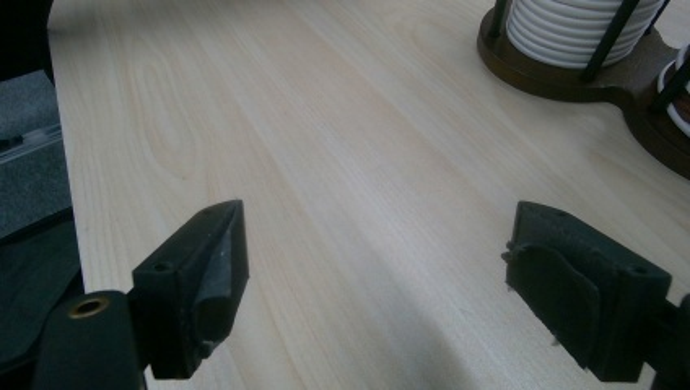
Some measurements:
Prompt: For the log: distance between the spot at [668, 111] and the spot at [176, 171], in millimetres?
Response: 263 millimetres

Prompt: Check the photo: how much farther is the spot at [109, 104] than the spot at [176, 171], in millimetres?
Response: 40 millimetres

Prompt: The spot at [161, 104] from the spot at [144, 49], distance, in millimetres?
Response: 76 millimetres

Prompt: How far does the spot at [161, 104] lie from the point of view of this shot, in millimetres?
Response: 239 millimetres

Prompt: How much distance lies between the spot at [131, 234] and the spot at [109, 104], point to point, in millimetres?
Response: 116 millimetres

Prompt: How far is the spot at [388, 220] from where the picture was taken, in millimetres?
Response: 174 millimetres

